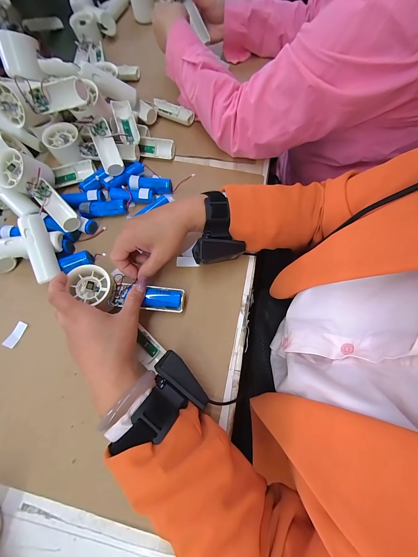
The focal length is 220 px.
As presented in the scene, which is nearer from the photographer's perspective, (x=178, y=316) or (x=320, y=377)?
(x=320, y=377)

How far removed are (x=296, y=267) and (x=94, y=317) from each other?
0.802ft

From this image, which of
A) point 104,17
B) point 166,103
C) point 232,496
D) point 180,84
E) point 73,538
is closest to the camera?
point 232,496

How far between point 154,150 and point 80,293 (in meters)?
0.29

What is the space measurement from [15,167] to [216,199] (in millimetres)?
309

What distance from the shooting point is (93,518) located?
24.7 cm

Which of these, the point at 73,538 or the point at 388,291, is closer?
the point at 388,291

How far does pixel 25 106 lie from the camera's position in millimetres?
341

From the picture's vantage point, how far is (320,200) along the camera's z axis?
310mm

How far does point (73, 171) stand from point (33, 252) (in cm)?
18.0

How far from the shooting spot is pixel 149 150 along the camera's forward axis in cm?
42.1

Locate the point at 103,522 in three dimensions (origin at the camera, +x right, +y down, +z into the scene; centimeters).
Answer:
(-11.5, 26.6, 24.4)

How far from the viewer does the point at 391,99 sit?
0.26 meters

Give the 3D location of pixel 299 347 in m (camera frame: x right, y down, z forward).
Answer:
(0.099, 0.074, 0.243)

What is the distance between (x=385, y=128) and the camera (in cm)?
30.2

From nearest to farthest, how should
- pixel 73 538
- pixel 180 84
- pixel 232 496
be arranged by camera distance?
pixel 232 496
pixel 73 538
pixel 180 84

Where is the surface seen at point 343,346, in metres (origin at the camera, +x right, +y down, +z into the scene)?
(0.133, 0.068, 0.222)

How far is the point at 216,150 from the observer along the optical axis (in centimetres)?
41.5

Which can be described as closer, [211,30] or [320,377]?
[320,377]

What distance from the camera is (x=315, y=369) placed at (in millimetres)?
226

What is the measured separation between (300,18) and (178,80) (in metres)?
0.33

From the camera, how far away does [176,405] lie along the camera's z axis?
0.776 ft

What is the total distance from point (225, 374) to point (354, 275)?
0.19 metres
